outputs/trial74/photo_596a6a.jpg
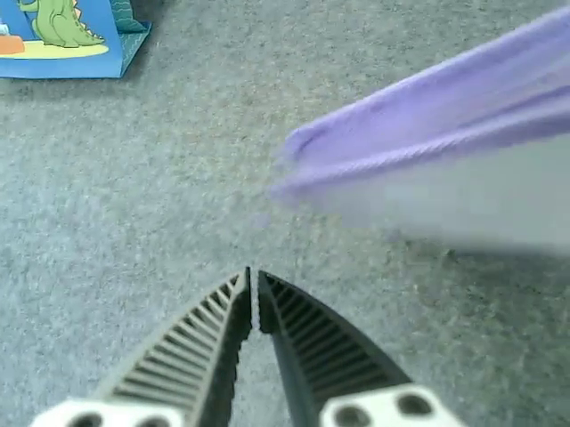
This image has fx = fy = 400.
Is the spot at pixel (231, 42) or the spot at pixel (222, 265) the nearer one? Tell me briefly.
Closer: the spot at pixel (222, 265)

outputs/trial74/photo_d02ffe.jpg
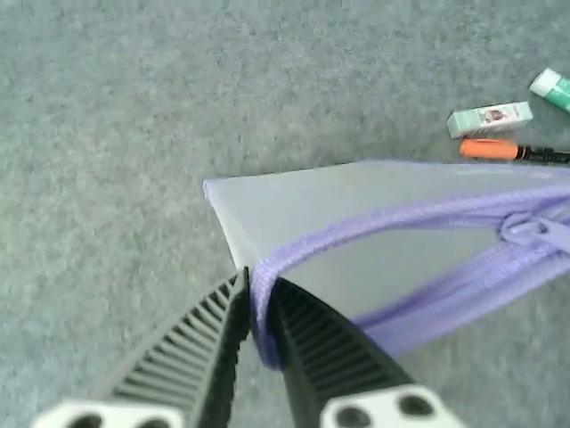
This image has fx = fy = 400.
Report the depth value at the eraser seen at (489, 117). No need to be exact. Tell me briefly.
The eraser seen at (489, 117) sits about 31 cm away.

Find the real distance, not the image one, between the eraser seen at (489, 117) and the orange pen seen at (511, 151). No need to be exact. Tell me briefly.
The distance is about 3 cm.

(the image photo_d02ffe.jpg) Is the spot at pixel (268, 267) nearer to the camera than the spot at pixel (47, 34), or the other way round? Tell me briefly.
The spot at pixel (268, 267) is closer to the camera.

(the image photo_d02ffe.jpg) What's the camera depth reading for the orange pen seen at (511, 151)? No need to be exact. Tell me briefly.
Maybe 31 cm.

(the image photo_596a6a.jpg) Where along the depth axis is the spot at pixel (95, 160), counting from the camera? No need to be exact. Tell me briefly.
It's roughly 39 cm from the lens.

